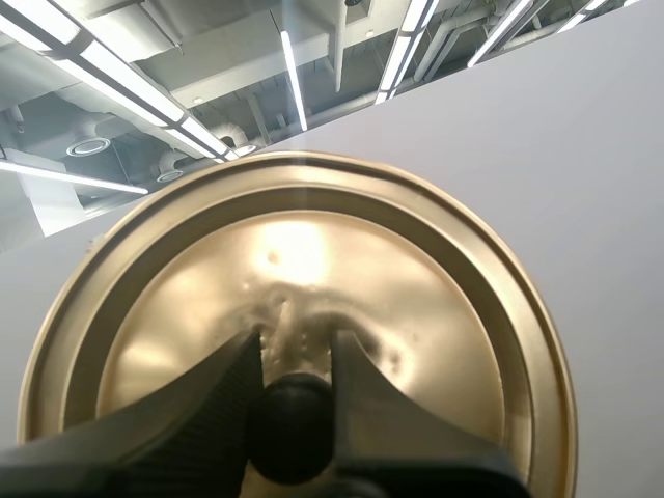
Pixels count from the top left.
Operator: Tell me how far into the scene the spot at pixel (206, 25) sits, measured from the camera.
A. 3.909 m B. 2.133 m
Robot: B
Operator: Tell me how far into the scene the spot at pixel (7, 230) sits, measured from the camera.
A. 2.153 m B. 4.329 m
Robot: A
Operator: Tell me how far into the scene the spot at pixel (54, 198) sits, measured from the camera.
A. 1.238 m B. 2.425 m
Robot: B
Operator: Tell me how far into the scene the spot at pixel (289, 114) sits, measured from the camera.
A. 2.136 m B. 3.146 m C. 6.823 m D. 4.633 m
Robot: B
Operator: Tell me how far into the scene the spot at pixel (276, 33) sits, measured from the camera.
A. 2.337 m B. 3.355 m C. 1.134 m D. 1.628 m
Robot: A
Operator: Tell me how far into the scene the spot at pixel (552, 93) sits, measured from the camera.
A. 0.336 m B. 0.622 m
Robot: A
